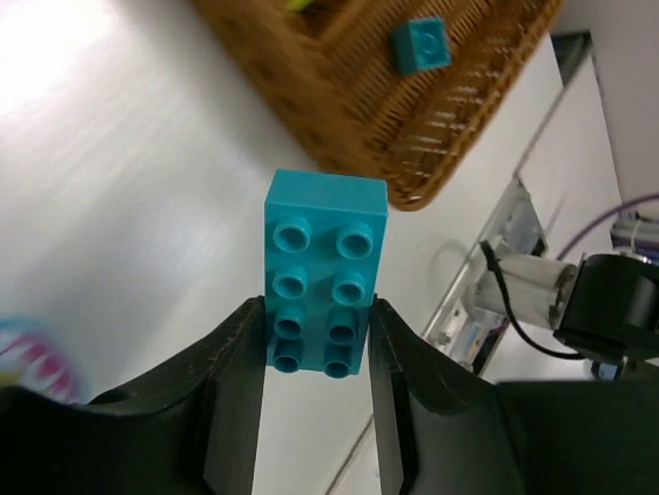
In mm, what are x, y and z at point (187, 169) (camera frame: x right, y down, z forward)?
(-78, -42, 253)

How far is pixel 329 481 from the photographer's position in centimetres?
37.6

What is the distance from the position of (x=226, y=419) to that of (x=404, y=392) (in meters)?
0.036

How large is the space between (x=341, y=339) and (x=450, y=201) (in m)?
0.306

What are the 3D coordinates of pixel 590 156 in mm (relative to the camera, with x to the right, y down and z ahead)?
(340, -118, 589)

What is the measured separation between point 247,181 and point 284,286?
16.2cm

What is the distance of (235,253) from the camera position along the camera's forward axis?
0.282 meters

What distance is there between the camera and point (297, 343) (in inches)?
5.59

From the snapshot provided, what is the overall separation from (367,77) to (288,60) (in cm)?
11.1

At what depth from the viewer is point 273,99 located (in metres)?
0.268

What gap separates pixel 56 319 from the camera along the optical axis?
0.224m

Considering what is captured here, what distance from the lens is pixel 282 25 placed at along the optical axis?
0.206 meters

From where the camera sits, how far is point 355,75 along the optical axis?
1.008ft

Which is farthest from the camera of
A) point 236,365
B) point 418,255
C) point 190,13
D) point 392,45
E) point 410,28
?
point 418,255

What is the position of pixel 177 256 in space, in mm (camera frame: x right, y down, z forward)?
(-85, 5, 258)

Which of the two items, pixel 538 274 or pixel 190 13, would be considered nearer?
pixel 190 13

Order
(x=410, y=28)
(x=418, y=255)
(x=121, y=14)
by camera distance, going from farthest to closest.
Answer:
(x=418, y=255) > (x=410, y=28) > (x=121, y=14)

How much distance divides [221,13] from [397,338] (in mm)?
199

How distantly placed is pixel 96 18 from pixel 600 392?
0.249 m

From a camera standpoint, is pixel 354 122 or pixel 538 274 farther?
pixel 538 274

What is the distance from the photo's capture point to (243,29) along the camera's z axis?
23.1 centimetres

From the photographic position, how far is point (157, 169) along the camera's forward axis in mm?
243

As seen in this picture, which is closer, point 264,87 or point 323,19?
point 323,19
